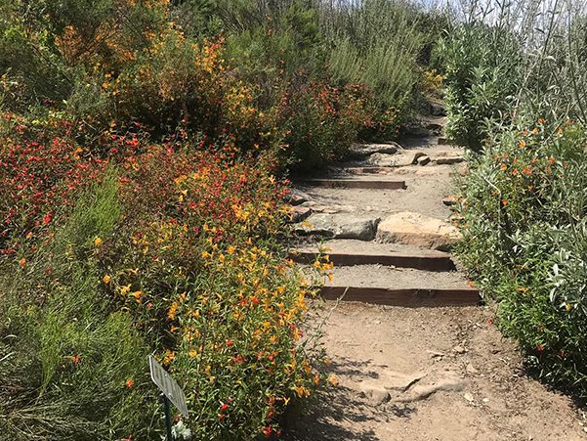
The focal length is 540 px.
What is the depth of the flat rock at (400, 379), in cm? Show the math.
Edge pixels: (379, 375), (425, 376)
True size ≈ 27.0 cm
Apparent size = √((425 − 379)² + (376 − 375)²) = 46 px
Depth = focal length × true size / apparent size = 540 × 27.0 / 46 = 317.0 cm
